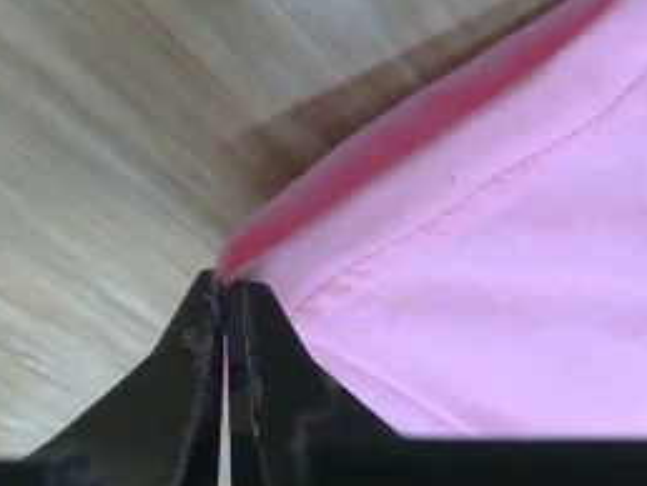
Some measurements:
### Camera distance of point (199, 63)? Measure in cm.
Approximately 13.7 centimeters

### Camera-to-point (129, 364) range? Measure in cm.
Approximately 18.4 centimeters

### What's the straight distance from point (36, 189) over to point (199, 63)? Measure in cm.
Approximately 3.4 centimeters

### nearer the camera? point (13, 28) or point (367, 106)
Point (13, 28)

